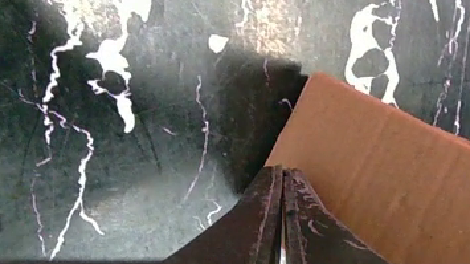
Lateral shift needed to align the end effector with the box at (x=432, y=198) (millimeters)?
right 35 millimeters
